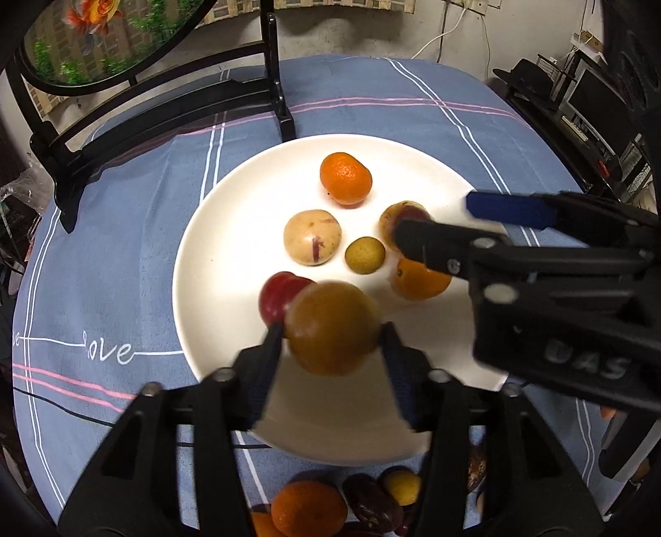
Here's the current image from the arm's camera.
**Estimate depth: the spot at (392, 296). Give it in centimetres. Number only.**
17.6

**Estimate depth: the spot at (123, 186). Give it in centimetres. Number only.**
22.8

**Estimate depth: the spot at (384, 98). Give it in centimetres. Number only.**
28.8

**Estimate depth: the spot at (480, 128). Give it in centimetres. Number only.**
26.8

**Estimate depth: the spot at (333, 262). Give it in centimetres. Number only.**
18.6

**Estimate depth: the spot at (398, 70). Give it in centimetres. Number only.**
33.4

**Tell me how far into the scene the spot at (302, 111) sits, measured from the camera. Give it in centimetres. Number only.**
28.1

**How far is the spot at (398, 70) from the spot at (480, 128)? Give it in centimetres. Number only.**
18.3

